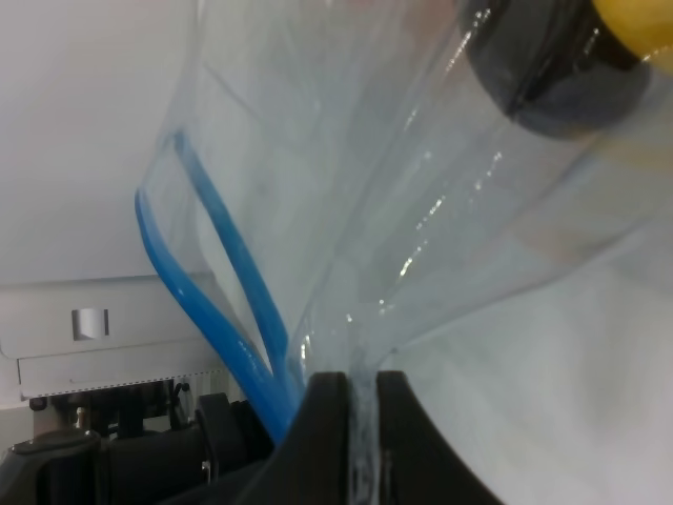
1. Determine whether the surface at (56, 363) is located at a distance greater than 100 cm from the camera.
Yes.
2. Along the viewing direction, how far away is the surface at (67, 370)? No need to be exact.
173 cm.
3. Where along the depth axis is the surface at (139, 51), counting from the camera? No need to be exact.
77 cm.
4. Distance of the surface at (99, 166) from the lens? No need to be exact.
86 cm.
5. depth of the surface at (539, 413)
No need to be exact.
23 cm.
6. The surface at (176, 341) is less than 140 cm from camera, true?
No.
